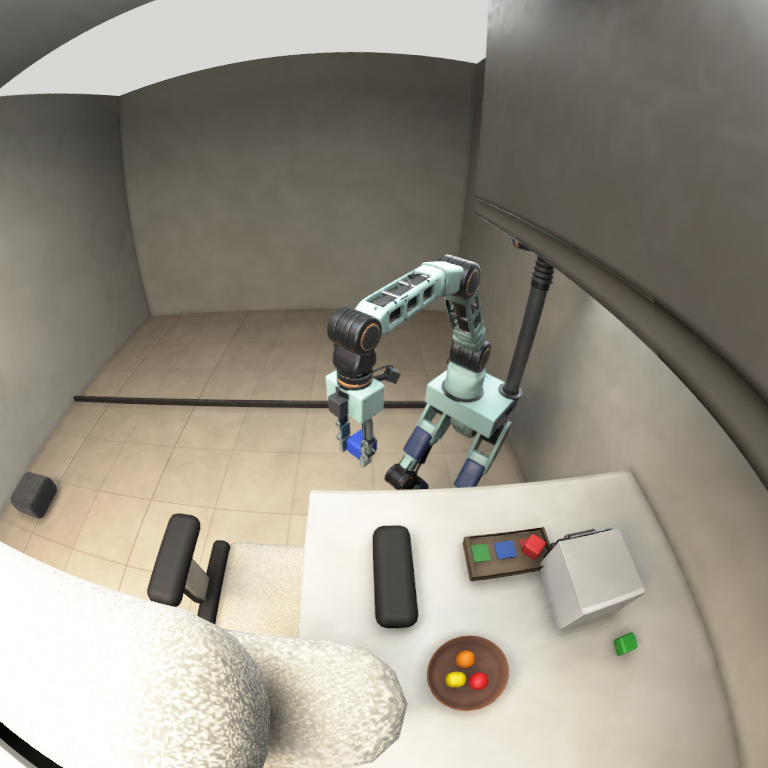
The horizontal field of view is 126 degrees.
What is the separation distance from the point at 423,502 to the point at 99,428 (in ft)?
8.526

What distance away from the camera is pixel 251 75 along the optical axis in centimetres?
217.2

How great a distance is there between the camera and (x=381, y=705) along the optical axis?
0.587 feet

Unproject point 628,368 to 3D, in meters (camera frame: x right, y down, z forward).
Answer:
(0.919, -0.058, 1.089)

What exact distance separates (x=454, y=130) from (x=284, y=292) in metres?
2.433

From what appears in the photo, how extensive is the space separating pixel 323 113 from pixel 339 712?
3.617 meters

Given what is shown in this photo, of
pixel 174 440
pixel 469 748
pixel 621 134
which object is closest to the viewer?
pixel 621 134

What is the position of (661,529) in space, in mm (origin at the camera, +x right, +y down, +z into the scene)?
(924, 485, 832)

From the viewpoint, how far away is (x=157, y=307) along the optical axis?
139.96 inches

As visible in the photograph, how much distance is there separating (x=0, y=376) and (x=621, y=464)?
3693 mm

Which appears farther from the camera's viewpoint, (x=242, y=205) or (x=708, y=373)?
(x=242, y=205)

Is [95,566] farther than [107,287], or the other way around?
[107,287]

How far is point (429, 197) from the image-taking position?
10.041ft

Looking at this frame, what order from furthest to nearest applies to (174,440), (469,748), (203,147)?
(203,147)
(174,440)
(469,748)

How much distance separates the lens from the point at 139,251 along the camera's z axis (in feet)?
10.195

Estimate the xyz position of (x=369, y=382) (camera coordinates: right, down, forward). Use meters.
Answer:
(-0.025, -0.003, 0.598)

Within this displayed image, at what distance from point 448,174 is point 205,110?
8.182 ft

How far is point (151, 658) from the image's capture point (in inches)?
3.68

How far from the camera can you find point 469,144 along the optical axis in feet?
8.943

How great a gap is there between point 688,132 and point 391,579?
0.868m

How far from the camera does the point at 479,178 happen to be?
40.9 cm

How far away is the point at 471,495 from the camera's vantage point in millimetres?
986

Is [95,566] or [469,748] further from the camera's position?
[95,566]
